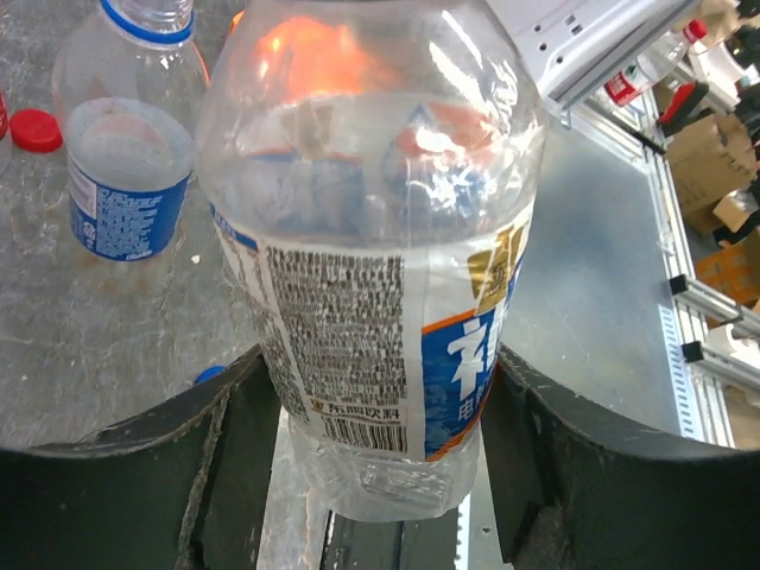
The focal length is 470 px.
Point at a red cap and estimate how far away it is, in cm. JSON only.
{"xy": [36, 131], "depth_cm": 33.6}
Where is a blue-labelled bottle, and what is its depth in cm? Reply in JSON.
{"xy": [131, 77], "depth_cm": 17.9}
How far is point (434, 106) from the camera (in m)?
0.073
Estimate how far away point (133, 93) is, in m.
0.183
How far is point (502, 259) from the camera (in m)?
0.081
